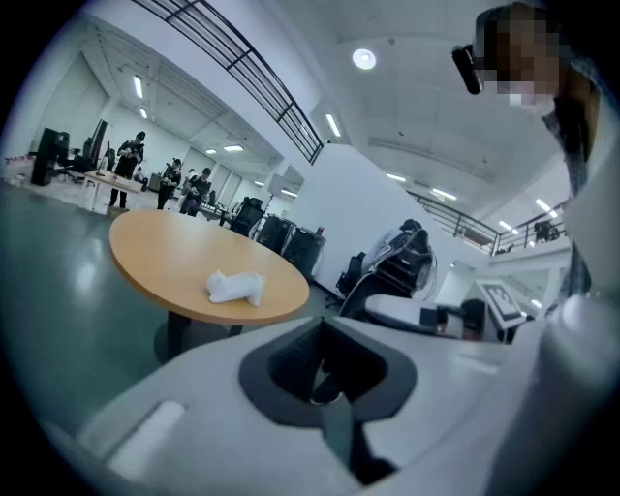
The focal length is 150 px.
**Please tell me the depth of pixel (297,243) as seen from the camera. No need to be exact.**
238 cm.

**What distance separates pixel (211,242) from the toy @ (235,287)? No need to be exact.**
43 cm.

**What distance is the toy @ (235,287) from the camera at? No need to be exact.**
34 cm.

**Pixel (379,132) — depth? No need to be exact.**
379 cm.

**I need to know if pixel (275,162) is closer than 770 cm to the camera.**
Yes.

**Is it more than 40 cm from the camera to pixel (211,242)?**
Yes.

